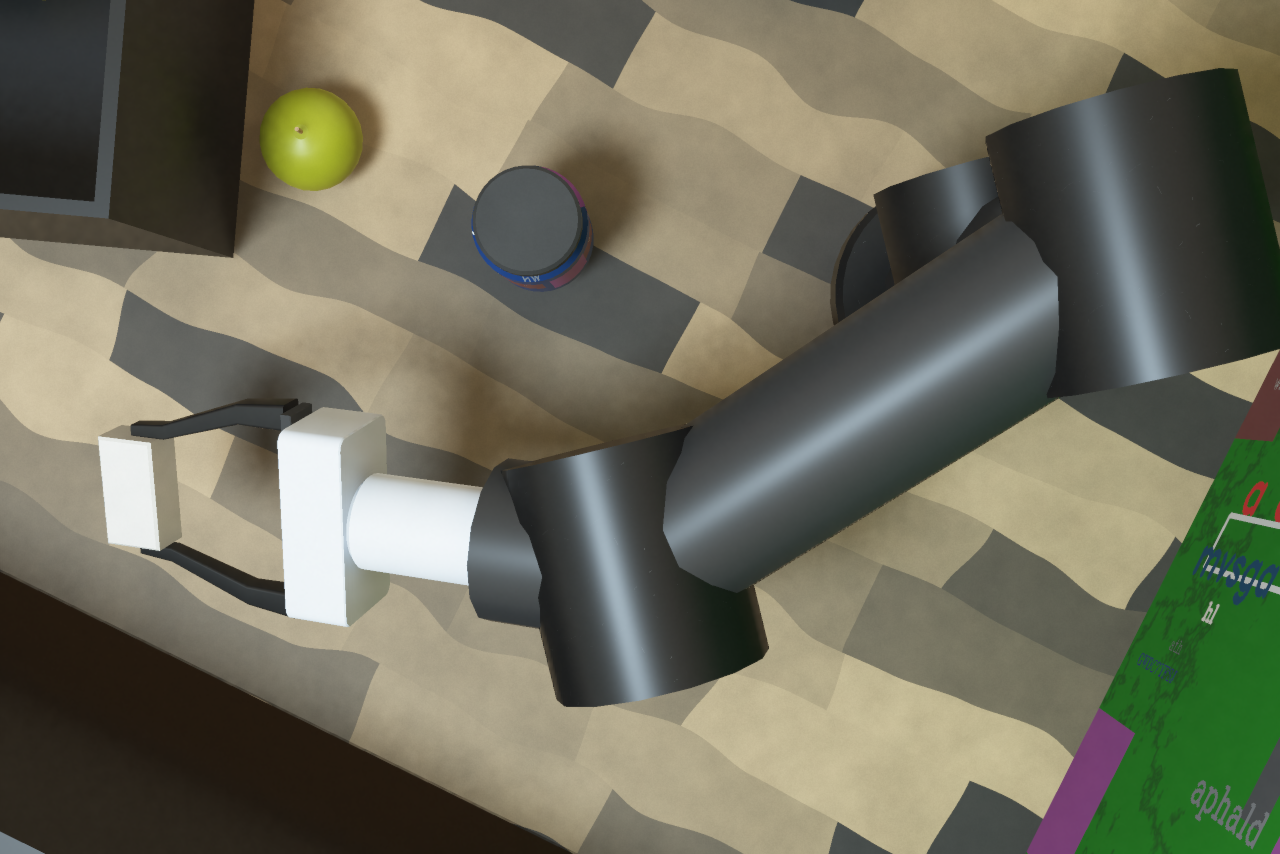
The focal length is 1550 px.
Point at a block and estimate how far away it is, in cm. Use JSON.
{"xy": [139, 489], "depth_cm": 80.8}
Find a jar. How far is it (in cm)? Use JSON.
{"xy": [533, 228], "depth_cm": 84.7}
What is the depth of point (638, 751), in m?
0.96
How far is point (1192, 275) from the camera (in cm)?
60.5
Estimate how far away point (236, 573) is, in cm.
82.0
